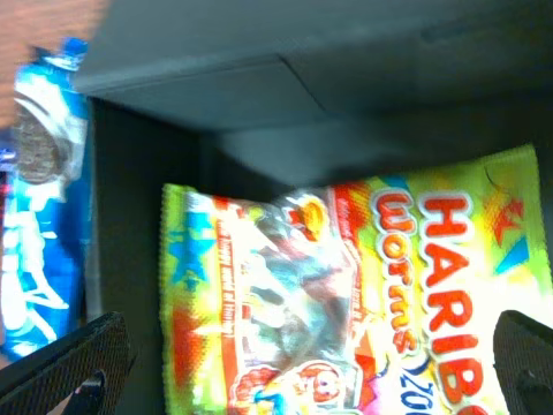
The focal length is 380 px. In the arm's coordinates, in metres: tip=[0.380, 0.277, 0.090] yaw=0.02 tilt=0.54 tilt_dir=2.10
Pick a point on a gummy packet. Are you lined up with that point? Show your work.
Gummy packet: at (338, 289)
Going straight down, the gripper lands at: (350, 292)
Gap right in the picture: about -0.006 m
Gap up in the picture: about 0.001 m
Picture right, in the arm's axes = (cos(yaw), sin(yaw)) = (cos(0.02), sin(0.02)) = (1.000, 0.020)
Picture up, in the arm's axes = (-sin(yaw), cos(yaw)) = (-0.020, 1.000)
Move = gap right * picture right + gap up * picture up = -0.006 * (1.000, 0.020) + 0.001 * (-0.020, 1.000) = (-0.006, 0.001) m
Target = tip + move = (0.380, 0.277) + (-0.006, 0.001) = (0.374, 0.278) m
Distance to move = sqrt((-0.006)^2 + 0.001^2) = 0.006 m
Lined up (within 0.02 m)? 0.006 < 0.02, so yes
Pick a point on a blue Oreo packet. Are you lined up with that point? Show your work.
Blue Oreo packet: at (48, 200)
Going straight down, the gripper lands at: (350, 292)
Gap right in the picture: about -0.156 m
Gap up in the picture: about 0.041 m
Picture right, in the arm's axes = (cos(yaw), sin(yaw)) = (cos(0.02), sin(0.02)) = (1.000, 0.020)
Picture up, in the arm's axes = (-sin(yaw), cos(yaw)) = (-0.020, 1.000)
Move = gap right * picture right + gap up * picture up = -0.156 * (1.000, 0.020) + 0.041 * (-0.020, 1.000) = (-0.157, 0.038) m
Target = tip + move = (0.380, 0.277) + (-0.157, 0.038) = (0.223, 0.315) m
Distance to move = sqrt((-0.157)^2 + 0.038^2) = 0.162 m
Lined up (within 0.02 m)? 0.162 >= 0.02, so no
